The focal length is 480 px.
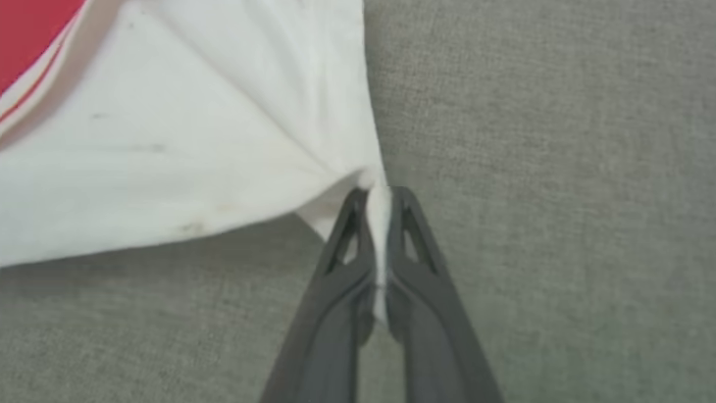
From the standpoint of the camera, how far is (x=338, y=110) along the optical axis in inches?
5.51

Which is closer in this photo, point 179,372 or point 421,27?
point 179,372

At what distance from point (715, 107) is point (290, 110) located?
14.4cm

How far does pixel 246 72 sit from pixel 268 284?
0.213 ft

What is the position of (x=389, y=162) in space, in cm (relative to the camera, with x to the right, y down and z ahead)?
(1.0, -1.3, 15.2)

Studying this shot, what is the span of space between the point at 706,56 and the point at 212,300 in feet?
0.622

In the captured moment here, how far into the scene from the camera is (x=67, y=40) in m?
0.150

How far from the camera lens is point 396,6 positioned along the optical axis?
177 mm

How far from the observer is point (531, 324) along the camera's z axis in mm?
135

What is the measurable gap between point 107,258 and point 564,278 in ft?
0.446

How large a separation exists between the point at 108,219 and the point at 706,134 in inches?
7.47

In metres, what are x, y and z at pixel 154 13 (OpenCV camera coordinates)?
(-0.067, -0.062, 0.156)

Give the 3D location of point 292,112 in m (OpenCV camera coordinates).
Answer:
(-0.020, -0.027, 0.142)

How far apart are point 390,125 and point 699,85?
0.363 ft

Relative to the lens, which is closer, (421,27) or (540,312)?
(540,312)

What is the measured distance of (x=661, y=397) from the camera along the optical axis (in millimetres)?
128

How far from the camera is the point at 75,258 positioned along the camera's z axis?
0.148 metres

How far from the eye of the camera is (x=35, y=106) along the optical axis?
147 mm

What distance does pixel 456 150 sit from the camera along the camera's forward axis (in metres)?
0.154

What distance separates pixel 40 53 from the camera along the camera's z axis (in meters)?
0.170

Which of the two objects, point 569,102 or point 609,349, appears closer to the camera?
point 609,349
